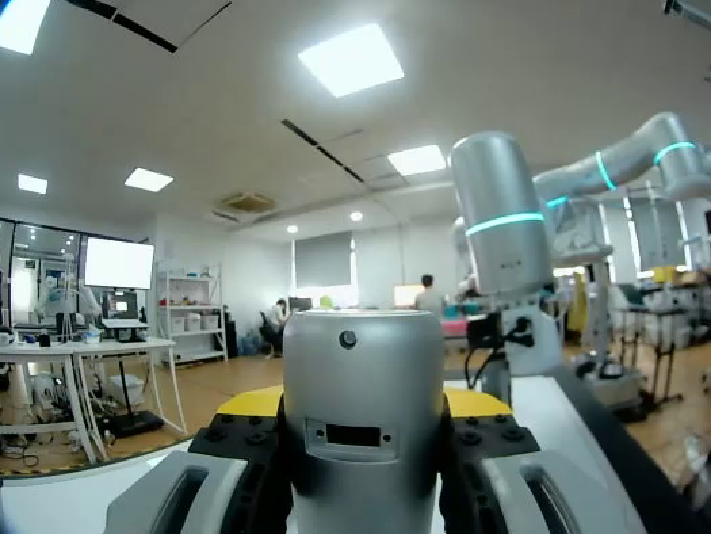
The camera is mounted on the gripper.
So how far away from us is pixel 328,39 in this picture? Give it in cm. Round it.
Its depth is about 141 centimetres.
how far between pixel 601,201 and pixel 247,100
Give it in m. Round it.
Around 5.53 metres, point to point.
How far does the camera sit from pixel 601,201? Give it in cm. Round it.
Approximately 360 centimetres.
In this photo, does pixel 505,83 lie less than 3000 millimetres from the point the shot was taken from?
yes
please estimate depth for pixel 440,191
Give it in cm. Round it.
It's 407 centimetres away.
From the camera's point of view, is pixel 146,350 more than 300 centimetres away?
no
